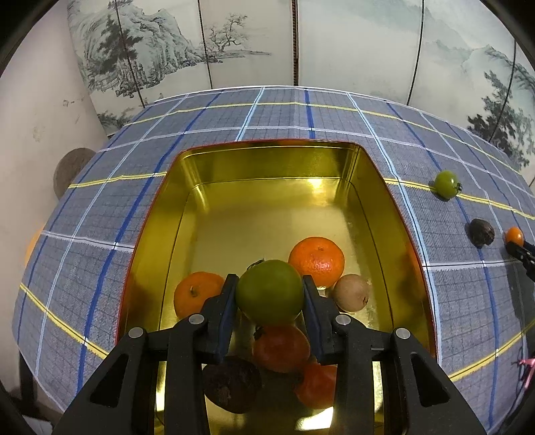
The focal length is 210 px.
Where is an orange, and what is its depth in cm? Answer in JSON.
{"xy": [318, 257], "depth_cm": 12.7}
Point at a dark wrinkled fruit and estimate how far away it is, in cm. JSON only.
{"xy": [231, 384], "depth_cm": 8.6}
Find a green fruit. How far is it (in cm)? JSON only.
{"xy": [270, 295], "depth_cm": 9.3}
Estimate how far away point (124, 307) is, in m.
0.092
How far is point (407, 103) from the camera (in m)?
0.616
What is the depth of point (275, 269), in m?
0.099
